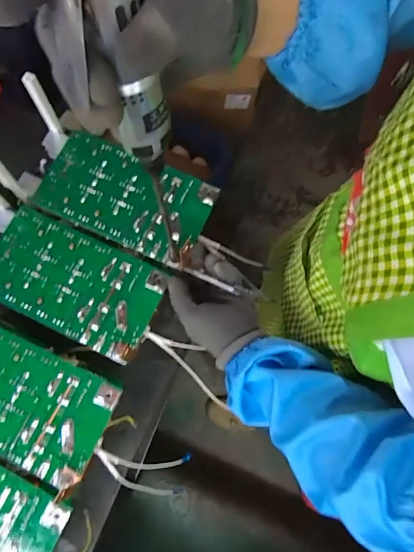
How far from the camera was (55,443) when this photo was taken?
42.7 cm

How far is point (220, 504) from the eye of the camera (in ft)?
4.01

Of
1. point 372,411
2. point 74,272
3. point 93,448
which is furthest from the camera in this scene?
point 74,272

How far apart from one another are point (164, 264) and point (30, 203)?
204 millimetres

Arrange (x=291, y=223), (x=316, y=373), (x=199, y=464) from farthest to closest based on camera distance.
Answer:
(x=291, y=223) > (x=199, y=464) > (x=316, y=373)

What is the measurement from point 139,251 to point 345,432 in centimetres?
31.0

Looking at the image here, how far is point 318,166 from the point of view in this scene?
1.57 m

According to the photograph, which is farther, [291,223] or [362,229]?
[291,223]

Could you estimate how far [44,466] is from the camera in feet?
1.38

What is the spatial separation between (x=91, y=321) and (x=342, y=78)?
1.174 feet

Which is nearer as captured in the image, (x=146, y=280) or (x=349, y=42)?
(x=349, y=42)

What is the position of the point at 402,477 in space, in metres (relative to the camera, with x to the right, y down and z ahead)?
(0.145, 0.150, 0.291)

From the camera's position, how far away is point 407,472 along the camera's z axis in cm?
29.2

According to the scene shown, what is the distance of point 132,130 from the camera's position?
24.3 centimetres

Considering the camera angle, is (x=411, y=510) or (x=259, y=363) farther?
(x=259, y=363)

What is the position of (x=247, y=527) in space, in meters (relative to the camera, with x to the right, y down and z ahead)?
(0.128, 0.797, 1.205)

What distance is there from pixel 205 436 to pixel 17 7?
1315 mm

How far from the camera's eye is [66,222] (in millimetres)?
504

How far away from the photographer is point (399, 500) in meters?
0.28

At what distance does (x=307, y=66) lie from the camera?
298 mm

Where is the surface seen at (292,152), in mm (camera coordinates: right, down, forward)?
(323, -471, 1525)

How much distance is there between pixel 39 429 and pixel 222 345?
0.23 meters

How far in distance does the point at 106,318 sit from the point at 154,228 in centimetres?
13.4
